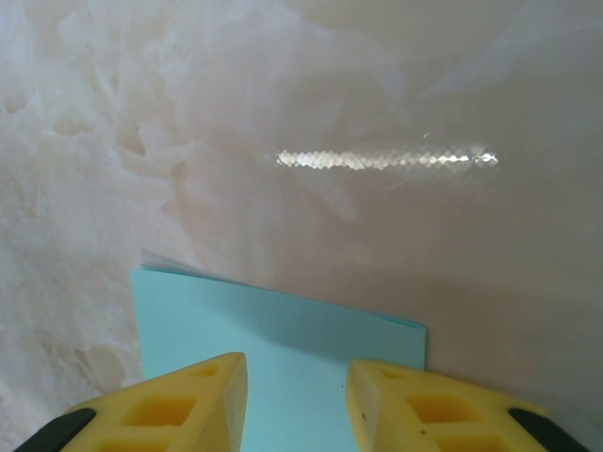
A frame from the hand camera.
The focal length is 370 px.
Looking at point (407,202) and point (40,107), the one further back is point (40,107).
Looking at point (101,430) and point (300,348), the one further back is point (300,348).
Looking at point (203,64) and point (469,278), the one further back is point (203,64).
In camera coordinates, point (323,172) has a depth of 3.2in.
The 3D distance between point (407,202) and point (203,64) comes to 2.4in.
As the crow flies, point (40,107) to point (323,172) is 4.7in.
